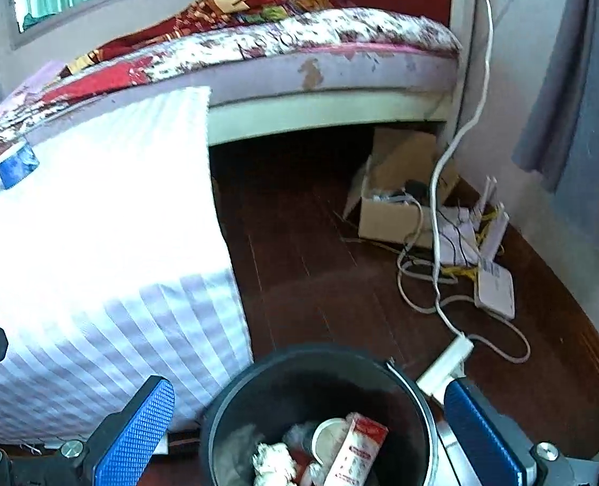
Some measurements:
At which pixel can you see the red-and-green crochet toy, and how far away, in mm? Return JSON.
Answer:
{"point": null, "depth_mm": null}
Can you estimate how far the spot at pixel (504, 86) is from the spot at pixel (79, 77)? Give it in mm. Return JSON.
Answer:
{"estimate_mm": 1073}
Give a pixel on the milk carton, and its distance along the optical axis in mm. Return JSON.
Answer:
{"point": [353, 455], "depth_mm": 340}
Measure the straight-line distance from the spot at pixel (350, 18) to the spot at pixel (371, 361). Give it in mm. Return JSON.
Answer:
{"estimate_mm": 777}
